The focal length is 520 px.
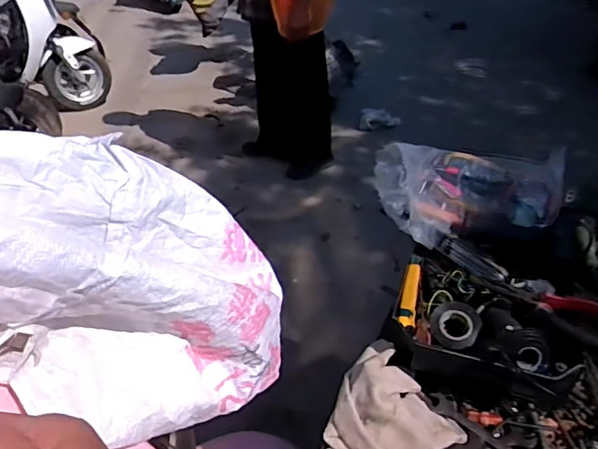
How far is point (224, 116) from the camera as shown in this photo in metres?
2.812

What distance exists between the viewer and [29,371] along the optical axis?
440 mm

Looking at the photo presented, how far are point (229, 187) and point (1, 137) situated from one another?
187.4 centimetres

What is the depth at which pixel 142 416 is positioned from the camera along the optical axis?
46.9cm

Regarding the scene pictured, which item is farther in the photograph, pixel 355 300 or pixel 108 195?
pixel 355 300

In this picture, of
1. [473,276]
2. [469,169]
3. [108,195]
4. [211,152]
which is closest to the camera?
[108,195]

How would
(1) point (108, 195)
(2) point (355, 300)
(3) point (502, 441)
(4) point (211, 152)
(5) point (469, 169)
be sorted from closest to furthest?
(1) point (108, 195) < (3) point (502, 441) < (5) point (469, 169) < (2) point (355, 300) < (4) point (211, 152)

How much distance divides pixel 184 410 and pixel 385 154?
45.7 centimetres

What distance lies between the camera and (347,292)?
1.823 m

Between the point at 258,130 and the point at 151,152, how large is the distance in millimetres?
544

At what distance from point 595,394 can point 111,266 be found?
54.9 cm

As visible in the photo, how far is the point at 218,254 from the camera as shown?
0.556 m

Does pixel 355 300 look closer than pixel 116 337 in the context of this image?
No

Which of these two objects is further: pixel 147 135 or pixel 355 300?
pixel 147 135

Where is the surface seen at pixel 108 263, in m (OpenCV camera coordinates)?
(-0.152, 0.031, 0.416)

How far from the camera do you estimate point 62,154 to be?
17.54 inches

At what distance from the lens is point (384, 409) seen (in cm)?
52.7

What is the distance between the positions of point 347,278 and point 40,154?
1487 millimetres

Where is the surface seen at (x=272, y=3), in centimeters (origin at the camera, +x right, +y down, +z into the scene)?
(-9.4, -77.6, 183.5)

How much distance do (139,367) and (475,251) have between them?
44.1 cm

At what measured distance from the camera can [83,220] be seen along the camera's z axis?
0.469 metres

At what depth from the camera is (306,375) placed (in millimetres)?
1701

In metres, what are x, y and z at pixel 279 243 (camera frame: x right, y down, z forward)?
(-0.073, 0.070, 1.976)
